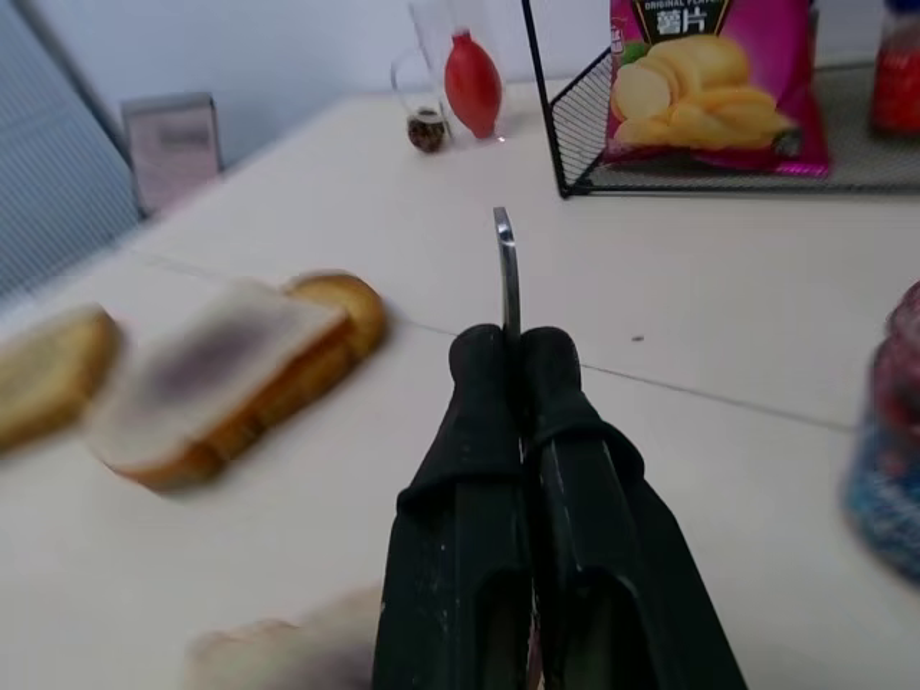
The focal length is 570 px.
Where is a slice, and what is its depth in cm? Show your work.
Location: (203, 394)
Endpoints: (110, 466), (356, 279)
Size in pixels = sqrt((356 - 110)^2 + (466 - 279)^2) = 309 px
Physical size ≈ 16.6 cm
Depth = focal length * physical size / size in pixels = 570 * 16.6 / 309 = 30.6 cm
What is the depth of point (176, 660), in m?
0.210
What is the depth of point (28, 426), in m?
0.345
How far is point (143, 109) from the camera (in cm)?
102.9
